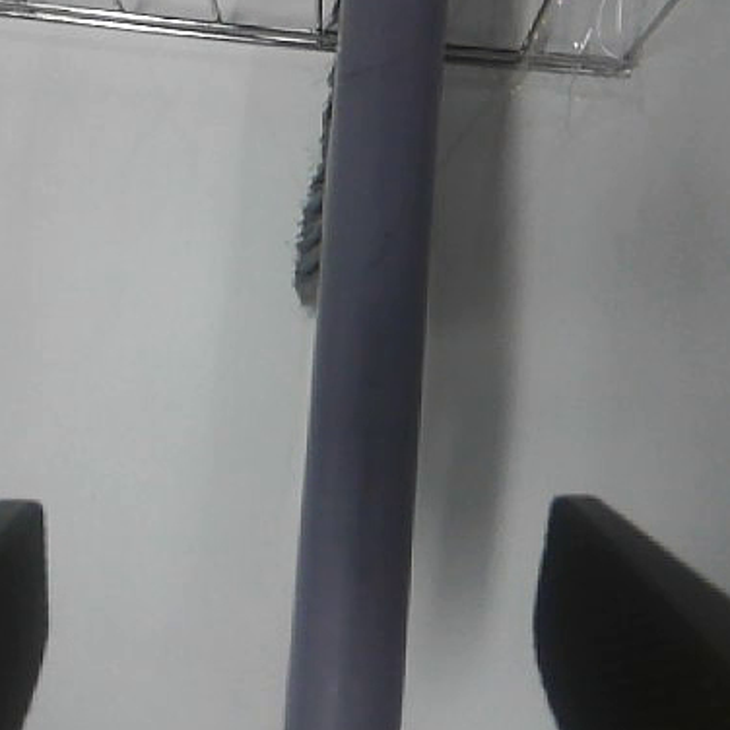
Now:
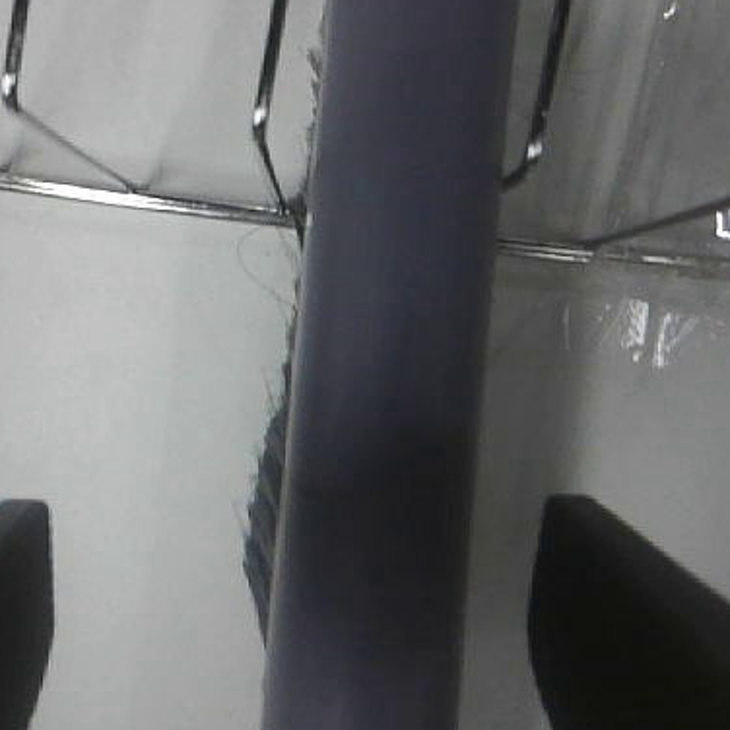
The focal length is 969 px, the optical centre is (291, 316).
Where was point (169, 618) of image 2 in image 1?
[243, 323]
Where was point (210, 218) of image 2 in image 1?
[272, 46]
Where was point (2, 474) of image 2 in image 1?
[127, 227]
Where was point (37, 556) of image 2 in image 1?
on the gripper
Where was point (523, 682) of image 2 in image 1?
[488, 357]
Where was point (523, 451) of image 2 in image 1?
[482, 196]
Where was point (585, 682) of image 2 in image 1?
on the gripper
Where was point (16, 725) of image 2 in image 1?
on the gripper
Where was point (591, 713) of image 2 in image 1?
on the gripper
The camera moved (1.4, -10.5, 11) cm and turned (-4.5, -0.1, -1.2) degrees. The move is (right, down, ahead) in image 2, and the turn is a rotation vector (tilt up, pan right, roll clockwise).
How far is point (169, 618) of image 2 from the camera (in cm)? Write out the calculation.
Match in image 1: (243, 323)
Lens distortion: small
Corrected for the turn = (243, 323) rotated by (4.5, 0.1, 1.2) degrees = (245, 246)
Parallax in y = 246 - 618 = -372 px
Pixels from centre = 246 - 316 = -70 px
Depth = (focal length · move down - pixels from centre · move ahead) / parallax = (969 · (-10.5) - (-70) · 11) / (-372) = (-10174.5 - (-770)) / (-372) = -9404.5 / (-372) = 25.3 cm
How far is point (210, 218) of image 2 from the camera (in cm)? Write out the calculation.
Match in image 1: (272, 46)
Lens distortion: small
Corrected for the turn = (272, 46) rotated by (4.5, 0.1, 1.2) degrees = (280, -38)
Parallax in y = -38 - 218 = -256 px
Pixels from centre = -38 - 316 = -354 px
Depth = (focal length · move down - pixels from centre · move ahead) / parallax = (969 · (-10.5) - (-354) · 11) / (-256) = (-10174.5 - (-3894)) / (-256) = -6280.5 / (-256) = 24.5 cm
